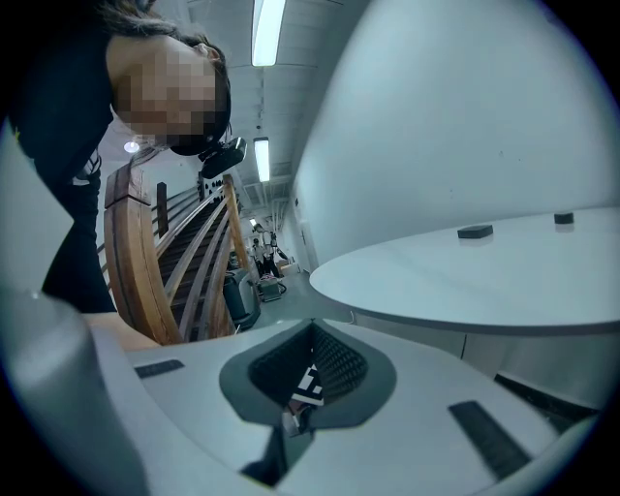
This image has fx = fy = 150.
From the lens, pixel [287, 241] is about 4649mm away.
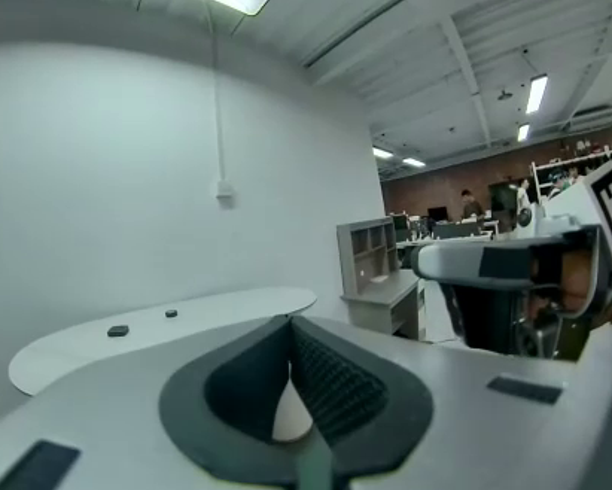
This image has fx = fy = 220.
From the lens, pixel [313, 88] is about 1789mm away.
